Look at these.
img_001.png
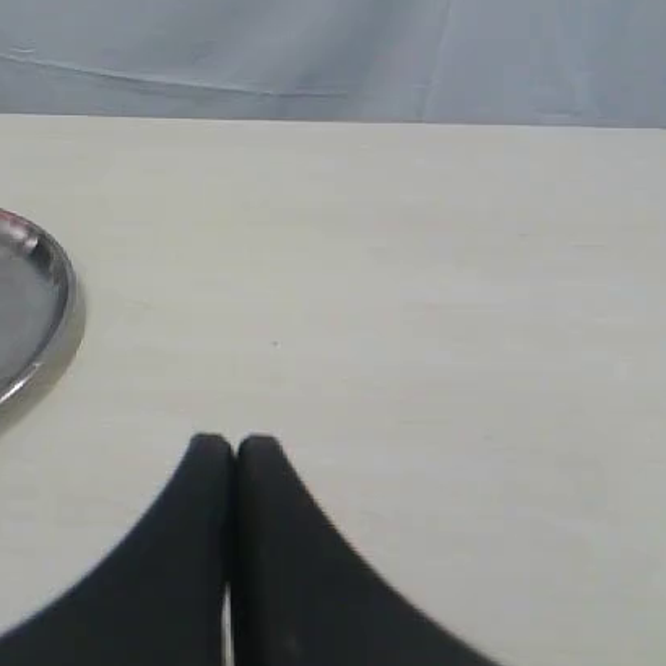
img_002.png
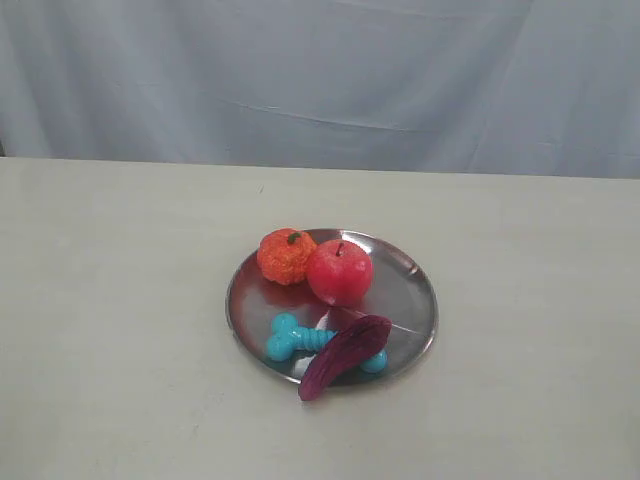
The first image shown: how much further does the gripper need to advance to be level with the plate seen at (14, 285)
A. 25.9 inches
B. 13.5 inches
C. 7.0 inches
B.

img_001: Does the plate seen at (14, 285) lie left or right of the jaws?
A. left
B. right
A.

